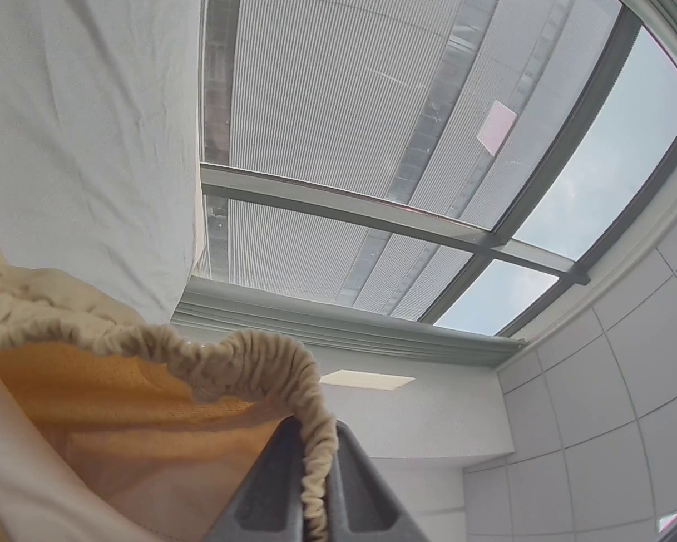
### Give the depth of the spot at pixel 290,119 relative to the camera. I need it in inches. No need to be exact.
46 inches

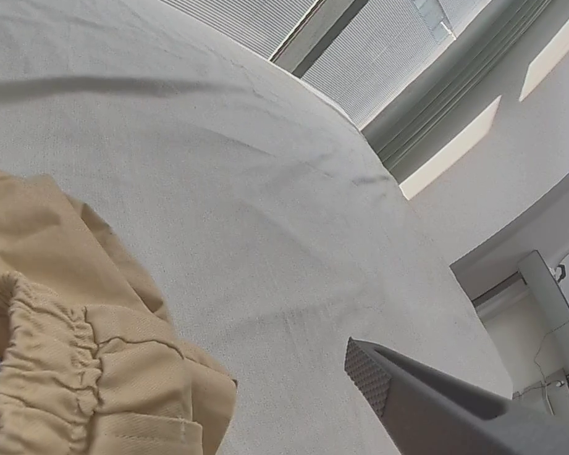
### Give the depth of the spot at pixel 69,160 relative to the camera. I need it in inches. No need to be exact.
10 inches

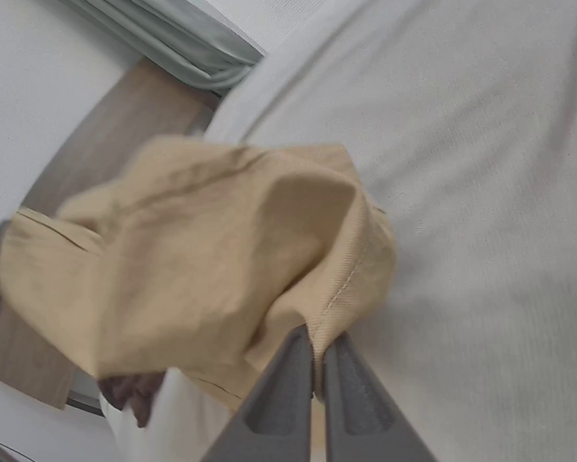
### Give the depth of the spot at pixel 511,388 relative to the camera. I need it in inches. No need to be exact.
4 inches

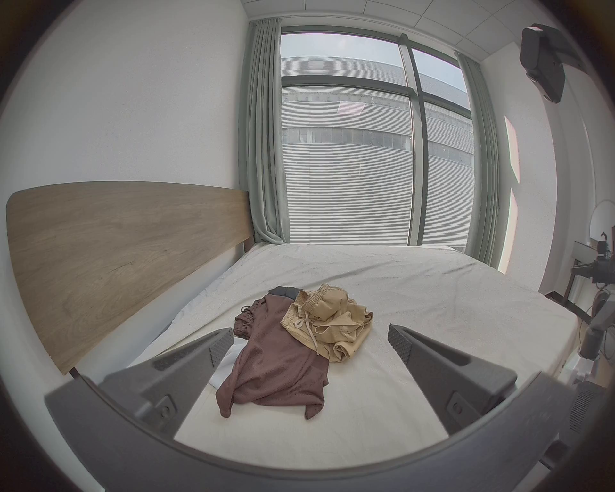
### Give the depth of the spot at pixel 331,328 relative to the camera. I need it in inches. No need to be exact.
16 inches

